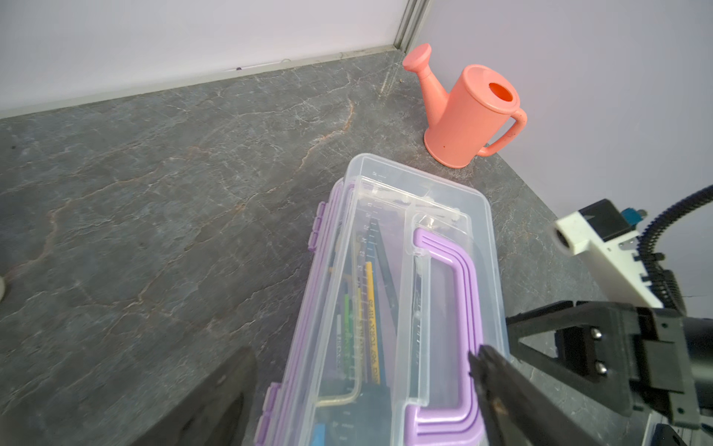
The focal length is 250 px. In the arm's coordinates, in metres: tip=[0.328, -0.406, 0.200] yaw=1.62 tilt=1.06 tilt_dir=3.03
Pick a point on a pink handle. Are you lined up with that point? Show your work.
Pink handle: at (521, 118)
Where the gripper would land, going straight down: (307, 377)
Offset right in the image ≈ 0.276 m
Offset up in the image ≈ 0.317 m
Image right, in the arm's axes = (cos(yaw), sin(yaw)) = (cos(1.62), sin(1.62)) = (-0.049, 0.999)
Image up, in the arm's axes = (-sin(yaw), cos(yaw)) = (-0.999, -0.049)
Move = offset right × image right + offset up × image up = 0.276 × (-0.049, 0.999) + 0.317 × (-0.999, -0.049) = (-0.330, 0.260) m
New position = tip + move = (0.328, -0.406) + (-0.330, 0.260) = (-0.002, -0.146) m
Length of the move = √((-0.330)² + 0.260²) = 0.420 m
Lined up (within 0.02 m)? 0.420 ≥ 0.02, so no
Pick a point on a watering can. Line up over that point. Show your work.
Watering can: at (466, 113)
Where the gripper would land, going straight down: (307, 377)
Offset right in the image ≈ 0.184 m
Offset up in the image ≈ 0.305 m
Image right, in the arm's axes = (cos(yaw), sin(yaw)) = (cos(1.62), sin(1.62)) = (-0.049, 0.999)
Image up, in the arm's axes = (-sin(yaw), cos(yaw)) = (-0.999, -0.049)
Move = offset right × image right + offset up × image up = 0.184 × (-0.049, 0.999) + 0.305 × (-0.999, -0.049) = (-0.314, 0.169) m
New position = tip + move = (0.328, -0.406) + (-0.314, 0.169) = (0.014, -0.237) m
Length of the move = √((-0.314)² + 0.169²) = 0.357 m
Lined up already (within 0.02 m)? 0.357 ≥ 0.02, so no
